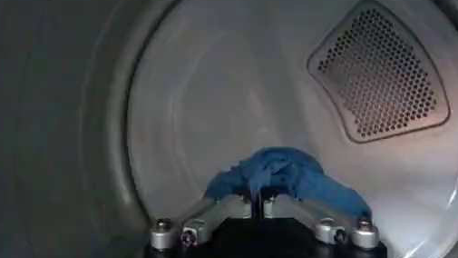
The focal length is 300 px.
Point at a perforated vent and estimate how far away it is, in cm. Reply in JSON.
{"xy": [372, 67], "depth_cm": 49.1}
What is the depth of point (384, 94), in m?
0.489
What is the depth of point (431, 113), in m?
0.473
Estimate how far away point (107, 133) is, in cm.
51.3
